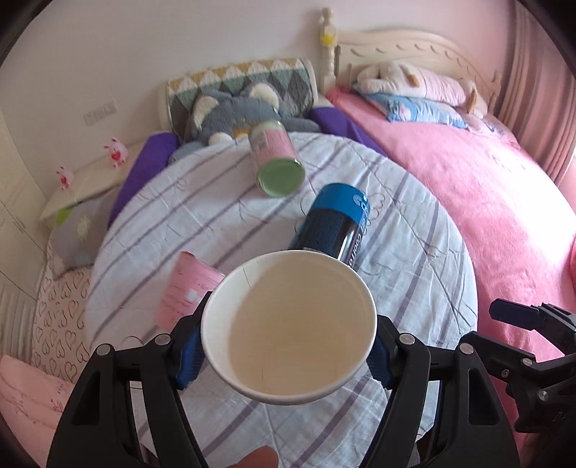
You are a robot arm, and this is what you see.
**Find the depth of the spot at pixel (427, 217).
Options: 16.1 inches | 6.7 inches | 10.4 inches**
10.4 inches

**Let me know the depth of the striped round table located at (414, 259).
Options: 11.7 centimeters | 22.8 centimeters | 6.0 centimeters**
22.8 centimeters

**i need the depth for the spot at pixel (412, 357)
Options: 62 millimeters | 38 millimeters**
62 millimeters

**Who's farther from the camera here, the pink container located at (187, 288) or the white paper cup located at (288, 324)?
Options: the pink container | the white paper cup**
the pink container

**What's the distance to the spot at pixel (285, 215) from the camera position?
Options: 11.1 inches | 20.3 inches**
11.1 inches

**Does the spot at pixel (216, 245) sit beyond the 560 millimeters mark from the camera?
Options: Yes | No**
No

